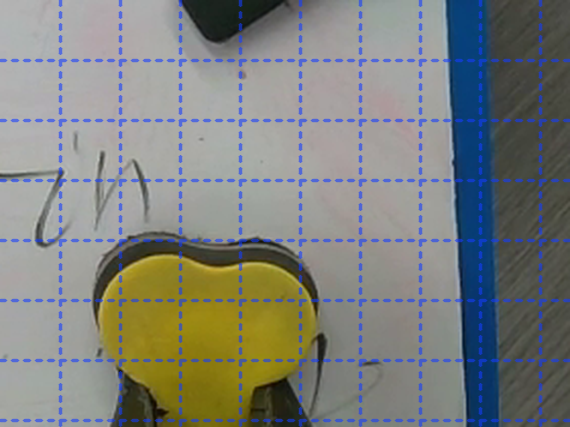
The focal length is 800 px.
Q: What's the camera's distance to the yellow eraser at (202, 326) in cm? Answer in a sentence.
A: The yellow eraser at (202, 326) sits about 12.7 cm away.
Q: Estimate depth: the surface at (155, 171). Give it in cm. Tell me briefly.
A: Close to 13.6 cm.
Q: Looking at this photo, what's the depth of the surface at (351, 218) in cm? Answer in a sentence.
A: I'd say 13.5 cm.
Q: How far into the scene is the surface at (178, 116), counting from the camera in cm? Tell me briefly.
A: 13.3 cm.
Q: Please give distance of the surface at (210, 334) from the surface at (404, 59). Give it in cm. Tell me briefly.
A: Looks like 5.3 cm.
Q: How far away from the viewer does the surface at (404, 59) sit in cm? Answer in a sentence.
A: It's roughly 12.8 cm from the lens.
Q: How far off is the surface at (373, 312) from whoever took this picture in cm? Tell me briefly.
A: Close to 13.9 cm.
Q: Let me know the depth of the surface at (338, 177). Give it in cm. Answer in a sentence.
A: Its depth is about 13.3 cm.
